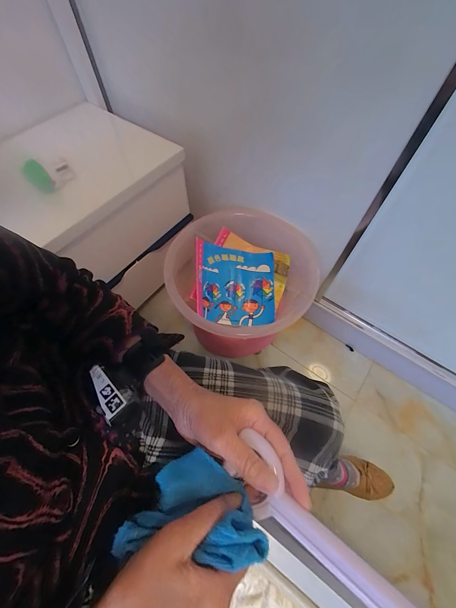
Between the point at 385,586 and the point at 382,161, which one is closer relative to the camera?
the point at 385,586

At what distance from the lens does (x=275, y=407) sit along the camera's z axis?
0.954ft

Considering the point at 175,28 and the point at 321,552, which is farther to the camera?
the point at 175,28

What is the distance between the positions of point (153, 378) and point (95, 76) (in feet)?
2.853

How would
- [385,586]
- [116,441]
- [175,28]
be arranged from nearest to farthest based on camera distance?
[385,586], [116,441], [175,28]

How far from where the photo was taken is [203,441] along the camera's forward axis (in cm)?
24.0

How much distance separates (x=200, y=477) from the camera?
0.236m

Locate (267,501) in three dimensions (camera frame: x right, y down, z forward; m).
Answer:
(0.034, 0.171, 0.224)

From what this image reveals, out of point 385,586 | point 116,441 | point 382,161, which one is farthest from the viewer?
point 382,161

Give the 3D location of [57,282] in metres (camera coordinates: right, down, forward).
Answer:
(-0.199, -0.025, 0.301)

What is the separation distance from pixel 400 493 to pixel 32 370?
914 mm

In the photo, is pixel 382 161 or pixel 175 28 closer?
pixel 382 161

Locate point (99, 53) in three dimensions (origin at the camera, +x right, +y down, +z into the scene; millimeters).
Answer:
(-339, -658, 682)

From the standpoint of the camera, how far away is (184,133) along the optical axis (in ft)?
2.289

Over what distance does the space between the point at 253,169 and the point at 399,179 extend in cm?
30.8

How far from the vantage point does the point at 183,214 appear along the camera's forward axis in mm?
815

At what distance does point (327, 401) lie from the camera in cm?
30.7

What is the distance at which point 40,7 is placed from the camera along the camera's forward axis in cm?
61.1

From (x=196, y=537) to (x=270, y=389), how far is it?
15.2 cm

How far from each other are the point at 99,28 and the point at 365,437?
1295 millimetres

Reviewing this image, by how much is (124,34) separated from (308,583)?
107.6cm

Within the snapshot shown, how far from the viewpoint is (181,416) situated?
0.846 feet

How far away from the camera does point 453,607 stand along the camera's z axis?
60.9cm
